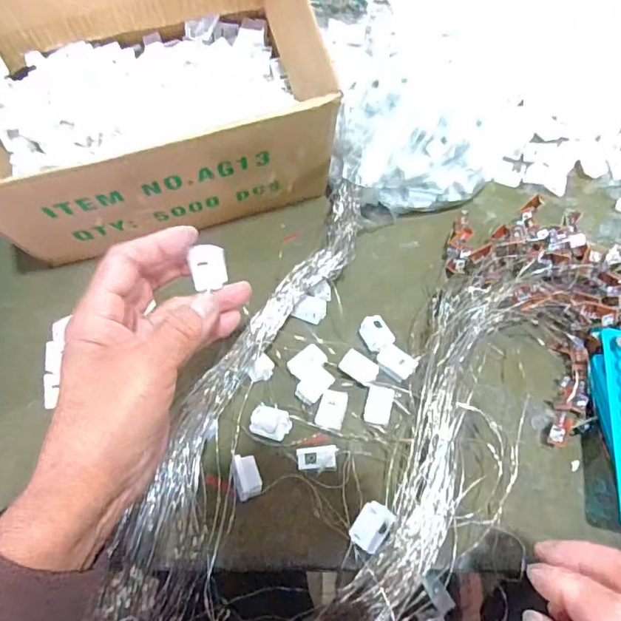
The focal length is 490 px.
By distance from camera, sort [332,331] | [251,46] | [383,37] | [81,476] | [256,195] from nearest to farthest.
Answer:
[81,476]
[332,331]
[256,195]
[251,46]
[383,37]

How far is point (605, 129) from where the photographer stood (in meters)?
0.49

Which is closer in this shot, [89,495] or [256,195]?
[89,495]

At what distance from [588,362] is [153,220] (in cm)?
35.6

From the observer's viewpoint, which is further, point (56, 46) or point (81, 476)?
point (56, 46)

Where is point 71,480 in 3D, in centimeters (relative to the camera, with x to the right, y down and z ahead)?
(-10.7, 7.6, 22.1)

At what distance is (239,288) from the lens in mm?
305

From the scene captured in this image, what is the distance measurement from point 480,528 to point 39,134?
18.85 inches

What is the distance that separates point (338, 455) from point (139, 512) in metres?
0.13

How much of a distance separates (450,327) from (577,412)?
103mm

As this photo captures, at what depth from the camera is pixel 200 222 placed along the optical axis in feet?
1.43

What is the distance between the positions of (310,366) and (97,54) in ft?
1.17

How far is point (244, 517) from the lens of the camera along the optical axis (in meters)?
0.32

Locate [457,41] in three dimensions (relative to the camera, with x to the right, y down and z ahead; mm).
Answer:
(181, -331, 607)

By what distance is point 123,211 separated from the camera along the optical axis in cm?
39.4

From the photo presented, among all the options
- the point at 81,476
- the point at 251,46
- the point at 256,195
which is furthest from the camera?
the point at 251,46

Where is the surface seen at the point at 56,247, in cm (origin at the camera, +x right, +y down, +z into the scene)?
(-20.8, -5.2, 40.5)

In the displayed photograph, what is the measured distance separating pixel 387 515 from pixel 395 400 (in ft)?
0.26

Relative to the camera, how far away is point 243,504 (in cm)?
32.5

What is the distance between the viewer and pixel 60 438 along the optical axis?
0.23 meters

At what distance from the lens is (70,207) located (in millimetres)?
361

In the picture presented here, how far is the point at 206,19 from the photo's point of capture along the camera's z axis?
1.576 ft

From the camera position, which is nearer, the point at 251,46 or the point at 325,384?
the point at 325,384
